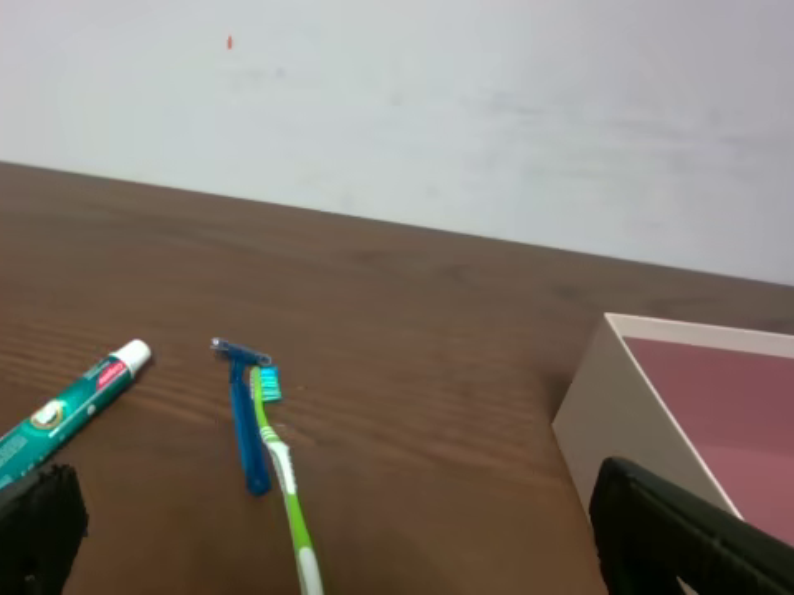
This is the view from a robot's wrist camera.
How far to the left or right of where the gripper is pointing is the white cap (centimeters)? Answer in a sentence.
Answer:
The arm's lateral step to align the jaws with the white cap is 12.2 centimetres left.
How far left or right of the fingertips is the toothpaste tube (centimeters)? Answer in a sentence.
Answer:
I need to move sideways to line up with the toothpaste tube, and the move is 15.8 centimetres left.
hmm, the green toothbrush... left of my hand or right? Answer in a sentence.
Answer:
With respect to the fingers, the green toothbrush is located on the left.
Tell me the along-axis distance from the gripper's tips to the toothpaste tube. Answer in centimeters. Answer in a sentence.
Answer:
In the gripper's forward direction, the gap from the tips to the toothpaste tube measures 14.7 centimetres.
